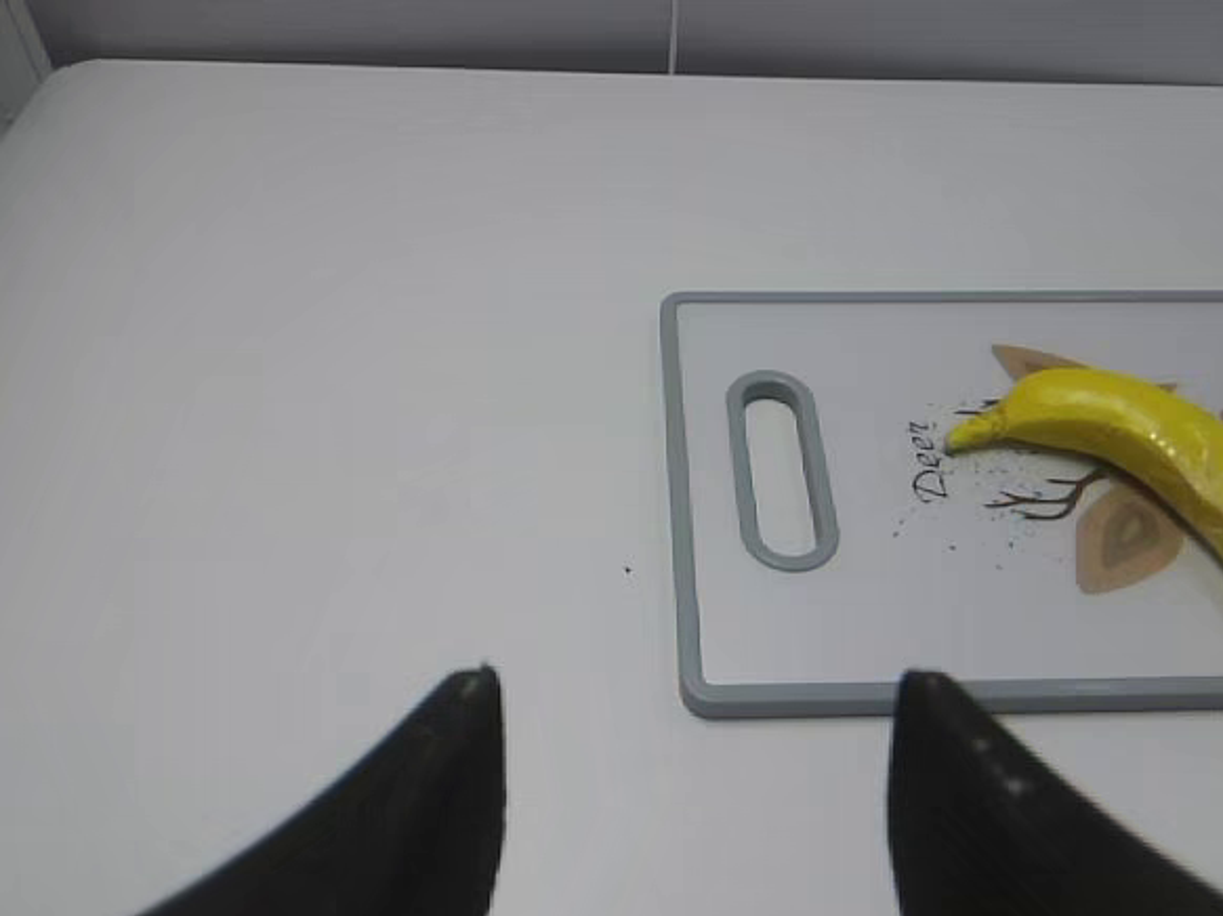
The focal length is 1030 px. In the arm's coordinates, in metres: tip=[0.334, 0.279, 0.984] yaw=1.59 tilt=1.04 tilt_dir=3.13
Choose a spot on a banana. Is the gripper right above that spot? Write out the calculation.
Banana: pixel (1118, 419)
Spot straight below the gripper: below the image
Offset right in the image ≈ 0.189 m
Offset up in the image ≈ 0.238 m
Image right, in the arm's axes = (cos(yaw), sin(yaw)) = (cos(1.59), sin(1.59)) = (-0.019, 1.000)
Image up, in the arm's axes = (-sin(yaw), cos(yaw)) = (-1.000, -0.019)
Move = offset right × image right + offset up × image up = 0.189 × (-0.019, 1.000) + 0.238 × (-1.000, -0.019) = (-0.242, 0.184) m
Goal = tip + move = (0.334, 0.279) + (-0.242, 0.184) = (0.092, 0.463) m
Distance to move = √((-0.242)² + 0.184²) = 0.304 m
Lined up (within 0.02 m)? 0.304 ≥ 0.02, so no
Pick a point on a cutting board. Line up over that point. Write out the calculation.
Cutting board: pixel (1024, 572)
Spot straight below the gripper: below the image
Offset right in the image ≈ 0.146 m
Offset up in the image ≈ 0.179 m
Image right, in the arm's axes = (cos(yaw), sin(yaw)) = (cos(1.59), sin(1.59)) = (-0.019, 1.000)
Image up, in the arm's axes = (-sin(yaw), cos(yaw)) = (-1.000, -0.019)
Move = offset right × image right + offset up × image up = 0.146 × (-0.019, 1.000) + 0.179 × (-1.000, -0.019) = (-0.182, 0.143) m
Goal = tip + move = (0.334, 0.279) + (-0.182, 0.143) = (0.152, 0.422) m
Distance to move = √((-0.182)² + 0.143²) = 0.231 m
Already lined up (within 0.02 m)? 0.231 ≥ 0.02, so no
